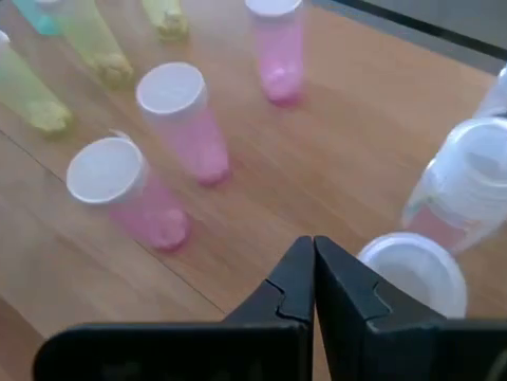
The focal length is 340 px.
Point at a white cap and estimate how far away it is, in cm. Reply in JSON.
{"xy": [107, 170], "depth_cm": 11.7}
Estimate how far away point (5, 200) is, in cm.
35.9
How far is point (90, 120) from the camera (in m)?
0.212
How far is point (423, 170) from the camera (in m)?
0.182
